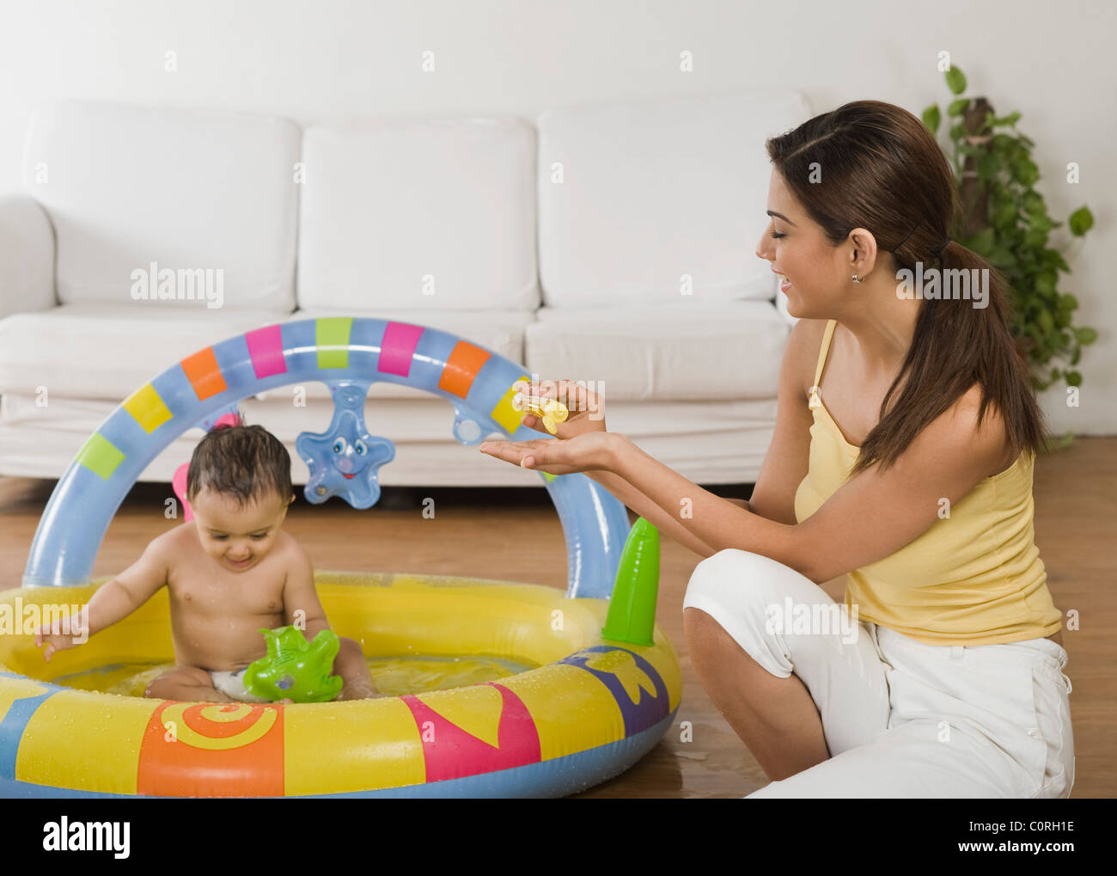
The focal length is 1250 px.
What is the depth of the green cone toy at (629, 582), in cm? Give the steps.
Endpoints: (645, 519), (626, 643)
Physical span ~ 17.7 cm
Span in pixels = sqrt((645 - 626)**2 + (643 - 519)**2) = 125 px
Depth = focal length * physical span / span in pixels = 1250 * 17.7 / 125 = 177.0 cm
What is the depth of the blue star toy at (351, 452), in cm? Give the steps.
Endpoints: (355, 381), (355, 508)
Physical span ~ 20.3 cm
Span in pixels = 508 - 381 = 127 px
Depth = focal length * physical span / span in pixels = 1250 * 20.3 / 127 = 199.8 cm
